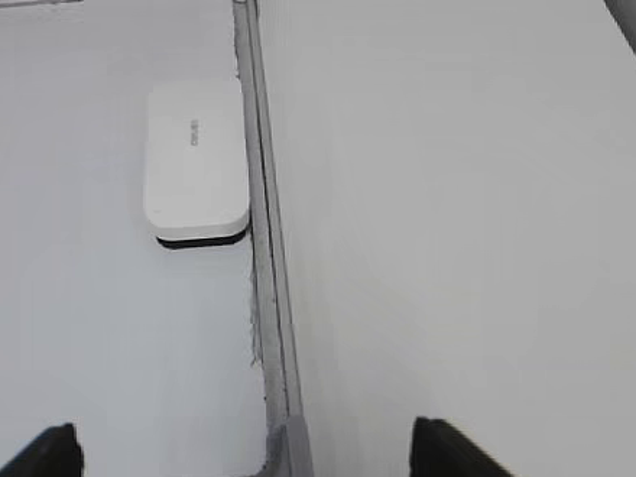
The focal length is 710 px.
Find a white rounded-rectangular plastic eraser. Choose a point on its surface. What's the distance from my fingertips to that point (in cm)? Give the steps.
Where the fingertips would meet: pixel (242, 469), depth: about 12.1 cm
White rounded-rectangular plastic eraser: pixel (195, 195), depth: about 42.5 cm
Forward = object depth - fingertip depth = 42.5 - 12.1 = 30.4 cm
Right of the fingertips: about -3.1 cm
Down from the fingertips: about -10.0 cm
Total distance = sqrt(forward^2 + right^2 + down^2) = sqrt(30.4^2 + (-3.1)^2 + (-10.0)^2) = 32.2 cm
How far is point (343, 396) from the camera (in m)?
0.372
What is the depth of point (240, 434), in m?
0.356
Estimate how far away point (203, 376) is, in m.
0.377
